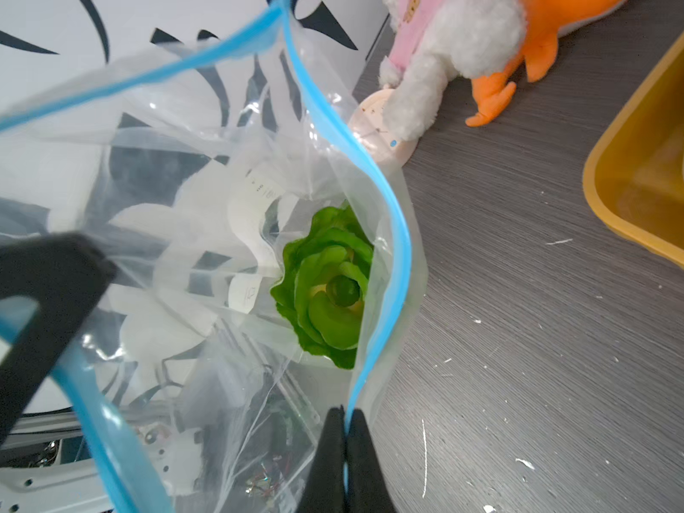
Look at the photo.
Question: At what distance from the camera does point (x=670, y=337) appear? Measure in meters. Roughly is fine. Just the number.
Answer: 0.23

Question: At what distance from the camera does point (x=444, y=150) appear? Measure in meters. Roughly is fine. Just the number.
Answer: 0.39

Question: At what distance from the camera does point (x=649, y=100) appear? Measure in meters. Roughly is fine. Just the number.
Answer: 0.22

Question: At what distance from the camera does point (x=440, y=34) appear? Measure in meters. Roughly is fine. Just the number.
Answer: 0.33

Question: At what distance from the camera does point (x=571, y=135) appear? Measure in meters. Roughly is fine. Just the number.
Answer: 0.30

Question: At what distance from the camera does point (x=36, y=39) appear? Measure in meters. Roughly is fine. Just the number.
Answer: 0.35

